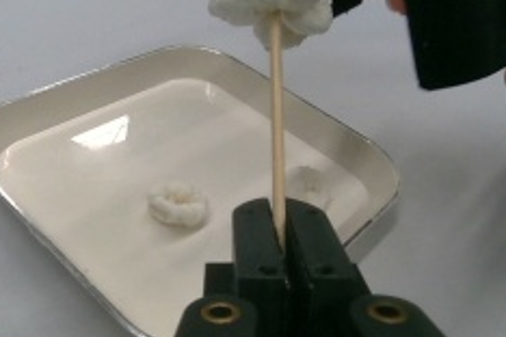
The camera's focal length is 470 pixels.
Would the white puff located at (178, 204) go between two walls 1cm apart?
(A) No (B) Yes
(A) No

